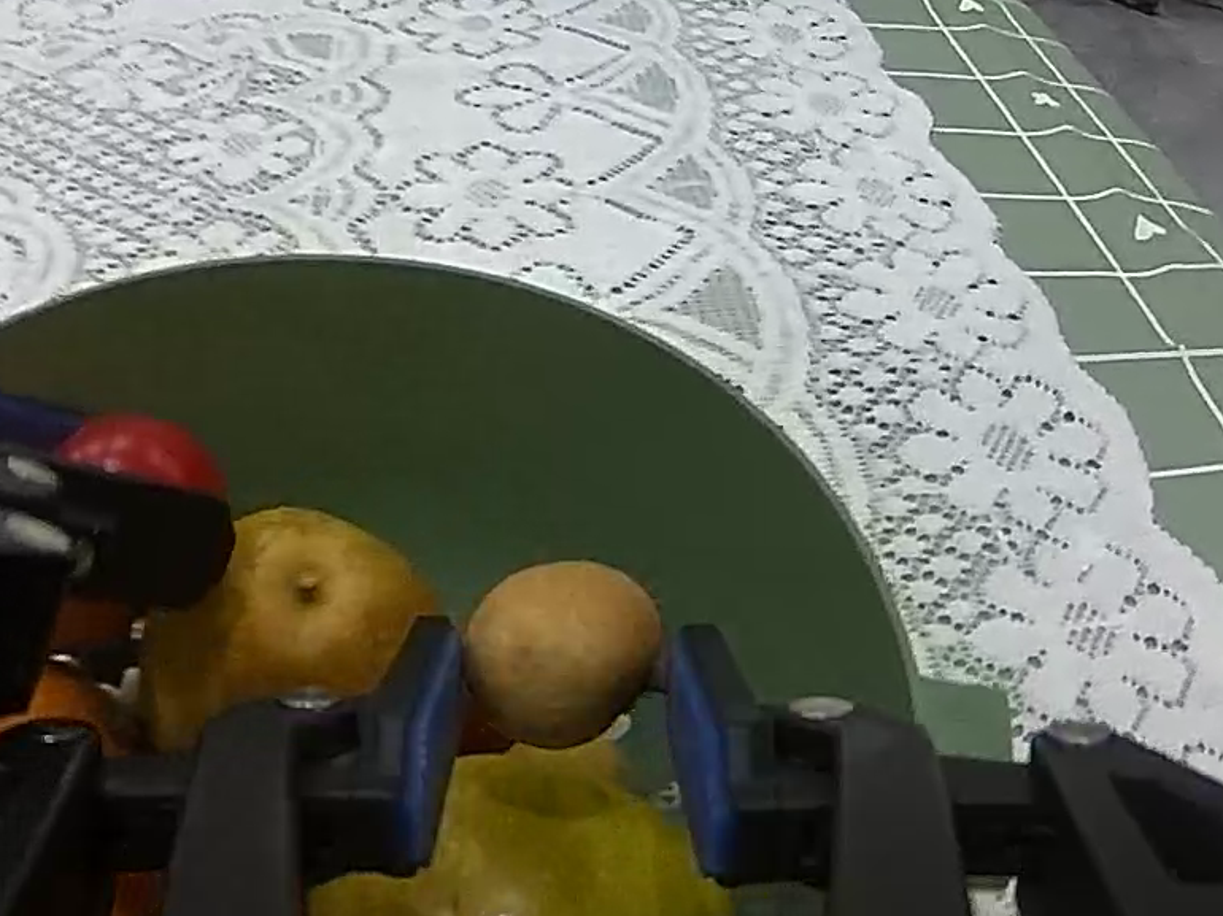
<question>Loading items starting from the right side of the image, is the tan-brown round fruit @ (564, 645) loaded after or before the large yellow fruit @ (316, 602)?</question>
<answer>before</answer>
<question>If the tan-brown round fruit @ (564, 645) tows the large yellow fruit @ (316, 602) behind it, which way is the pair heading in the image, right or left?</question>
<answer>right</answer>
